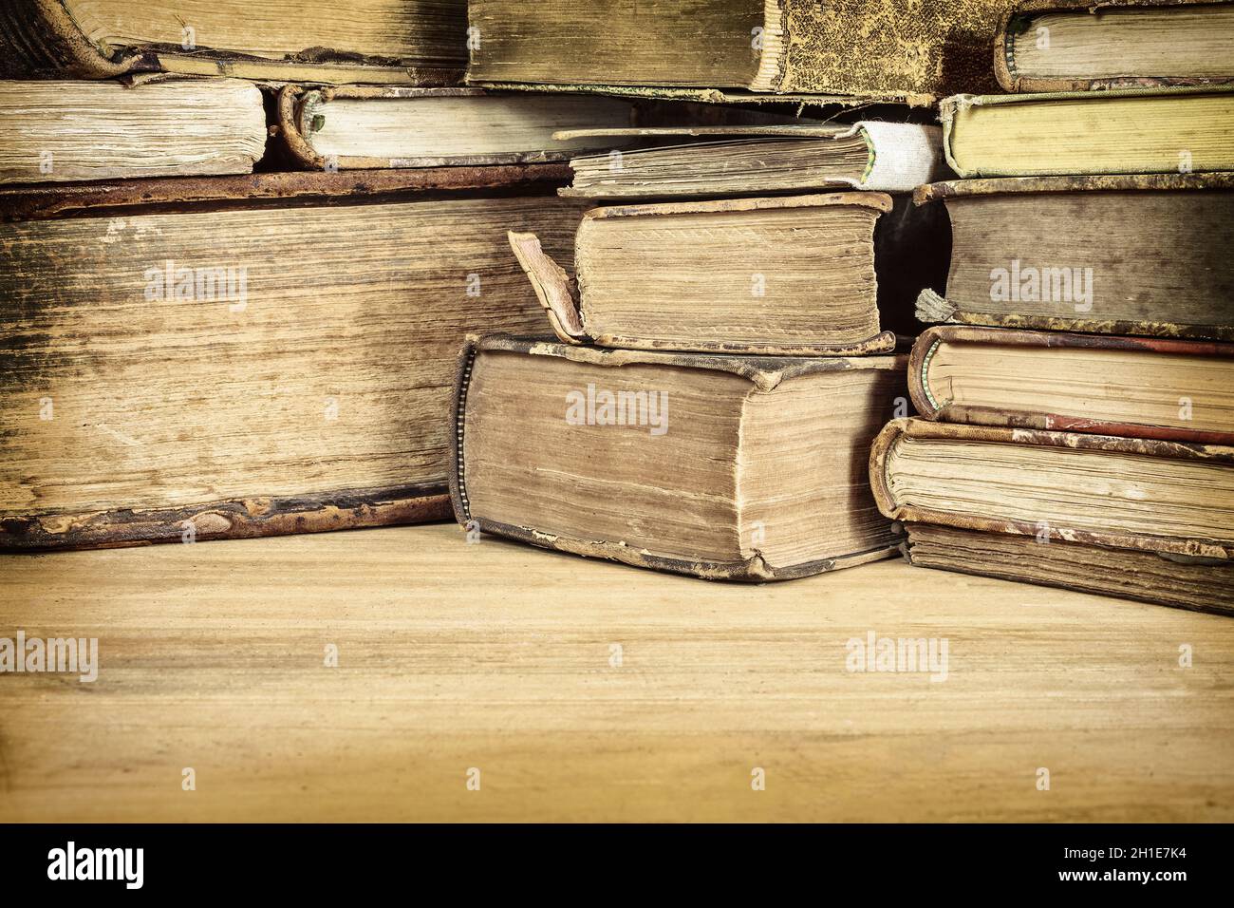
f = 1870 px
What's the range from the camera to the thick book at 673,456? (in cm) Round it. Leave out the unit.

72

